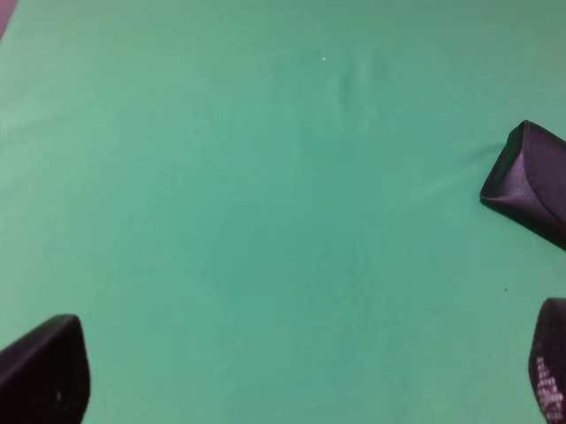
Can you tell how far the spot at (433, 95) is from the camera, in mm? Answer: About 468 millimetres
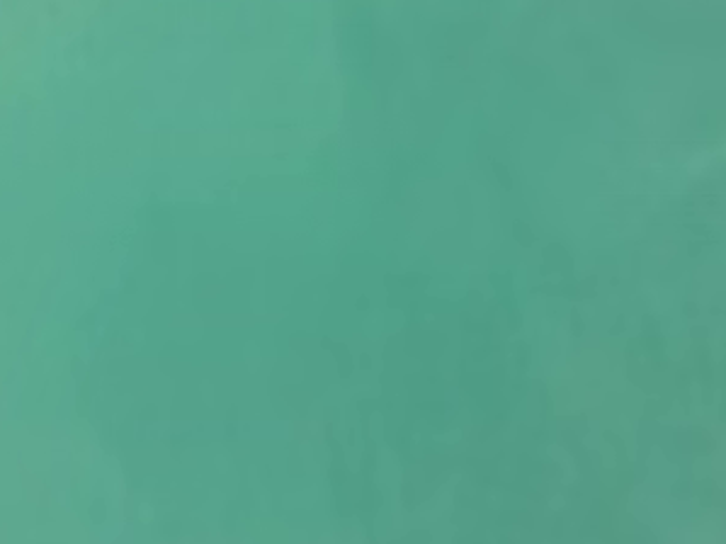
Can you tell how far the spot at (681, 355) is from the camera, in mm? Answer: About 410 millimetres
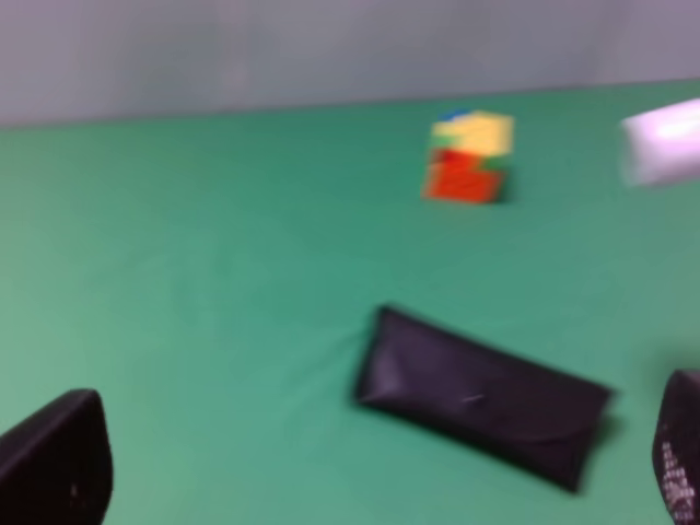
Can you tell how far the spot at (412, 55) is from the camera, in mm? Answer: About 631 millimetres
